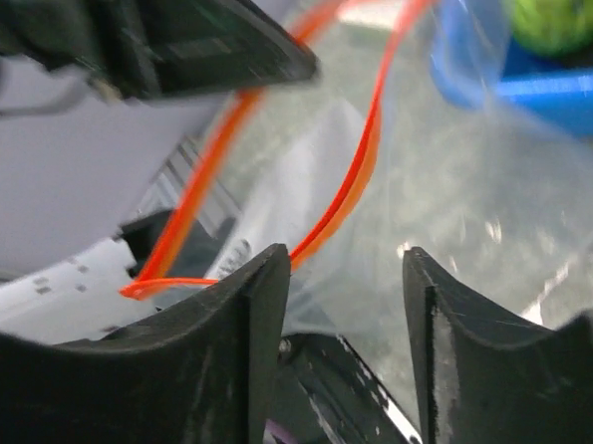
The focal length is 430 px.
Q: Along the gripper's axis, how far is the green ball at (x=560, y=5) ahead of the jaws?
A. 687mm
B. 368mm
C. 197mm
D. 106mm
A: C
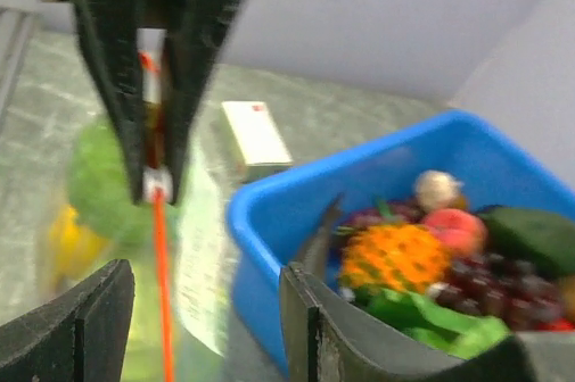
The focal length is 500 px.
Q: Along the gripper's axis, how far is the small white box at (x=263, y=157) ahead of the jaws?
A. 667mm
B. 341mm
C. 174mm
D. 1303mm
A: B
